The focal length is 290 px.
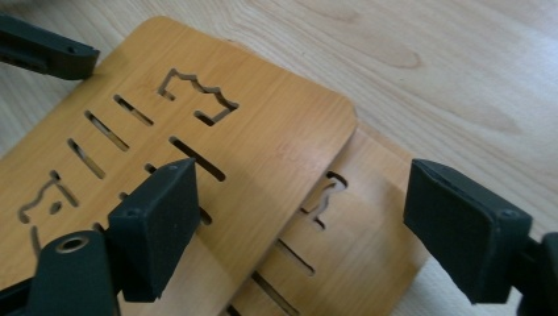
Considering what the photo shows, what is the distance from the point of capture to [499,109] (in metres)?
0.126

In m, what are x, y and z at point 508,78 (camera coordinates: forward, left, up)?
(0.131, -0.106, 0.037)

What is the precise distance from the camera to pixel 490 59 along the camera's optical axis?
135 millimetres

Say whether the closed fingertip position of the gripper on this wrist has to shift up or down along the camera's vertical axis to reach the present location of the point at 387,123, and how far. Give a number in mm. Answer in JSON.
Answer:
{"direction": "up", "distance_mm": 22}

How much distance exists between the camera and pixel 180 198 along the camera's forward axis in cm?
8.0

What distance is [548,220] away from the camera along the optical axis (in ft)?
0.361

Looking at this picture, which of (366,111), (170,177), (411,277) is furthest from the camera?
(366,111)

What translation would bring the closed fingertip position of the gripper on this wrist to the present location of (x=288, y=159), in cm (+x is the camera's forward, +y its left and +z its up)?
(0.4, 0.5, 0.6)

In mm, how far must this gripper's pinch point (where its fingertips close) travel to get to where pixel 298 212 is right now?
15

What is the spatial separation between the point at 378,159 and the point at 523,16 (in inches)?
4.28

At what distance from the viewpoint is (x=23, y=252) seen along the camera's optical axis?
10.6cm

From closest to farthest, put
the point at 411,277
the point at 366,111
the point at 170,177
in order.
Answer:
1. the point at 170,177
2. the point at 411,277
3. the point at 366,111

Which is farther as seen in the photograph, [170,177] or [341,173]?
[341,173]

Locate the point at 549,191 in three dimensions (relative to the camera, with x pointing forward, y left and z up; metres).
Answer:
(0.113, -0.108, -0.013)

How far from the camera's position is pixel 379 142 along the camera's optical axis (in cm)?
12.0

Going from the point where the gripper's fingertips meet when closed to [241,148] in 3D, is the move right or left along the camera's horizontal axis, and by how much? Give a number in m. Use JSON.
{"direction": "left", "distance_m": 0.024}

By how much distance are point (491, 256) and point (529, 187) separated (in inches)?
3.05

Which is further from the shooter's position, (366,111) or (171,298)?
(366,111)

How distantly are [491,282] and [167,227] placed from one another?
0.251 feet

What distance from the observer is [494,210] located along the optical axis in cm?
6.2

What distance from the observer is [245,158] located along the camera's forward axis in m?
0.120

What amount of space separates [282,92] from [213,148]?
3.8 centimetres

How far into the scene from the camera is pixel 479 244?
0.208 feet

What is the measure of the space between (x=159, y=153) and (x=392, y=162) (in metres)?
0.099

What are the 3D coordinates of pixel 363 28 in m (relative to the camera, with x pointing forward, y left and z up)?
(0.149, -0.045, 0.067)

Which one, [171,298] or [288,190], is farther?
[288,190]

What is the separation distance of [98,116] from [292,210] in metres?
0.105
